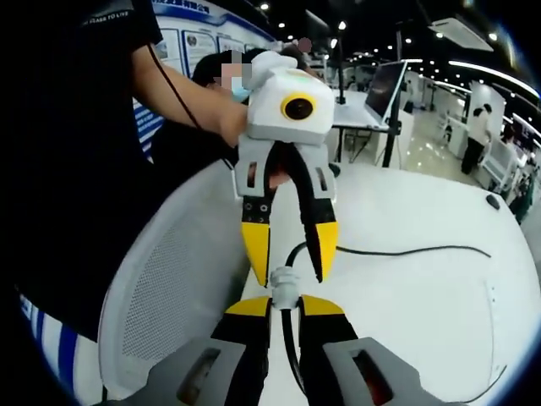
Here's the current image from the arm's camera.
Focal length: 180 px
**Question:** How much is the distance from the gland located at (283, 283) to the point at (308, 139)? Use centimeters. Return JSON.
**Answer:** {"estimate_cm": 12.7}

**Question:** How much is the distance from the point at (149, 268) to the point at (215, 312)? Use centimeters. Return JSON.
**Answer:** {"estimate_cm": 13.2}

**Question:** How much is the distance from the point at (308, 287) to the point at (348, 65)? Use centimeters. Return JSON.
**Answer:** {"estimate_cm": 550.2}

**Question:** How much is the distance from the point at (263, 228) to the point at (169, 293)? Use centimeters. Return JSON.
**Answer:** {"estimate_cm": 20.0}

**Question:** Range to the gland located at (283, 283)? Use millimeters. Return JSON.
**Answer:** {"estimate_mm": 117}

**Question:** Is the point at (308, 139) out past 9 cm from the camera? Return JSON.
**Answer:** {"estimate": true}

